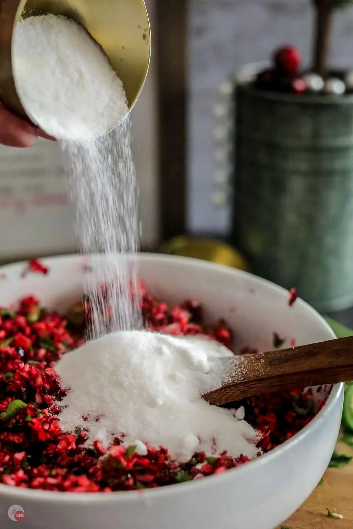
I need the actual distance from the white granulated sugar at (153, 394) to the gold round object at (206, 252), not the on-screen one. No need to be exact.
roughly 26cm
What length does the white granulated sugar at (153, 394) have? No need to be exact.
roughly 10cm
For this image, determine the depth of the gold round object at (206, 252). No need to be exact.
roughly 67cm
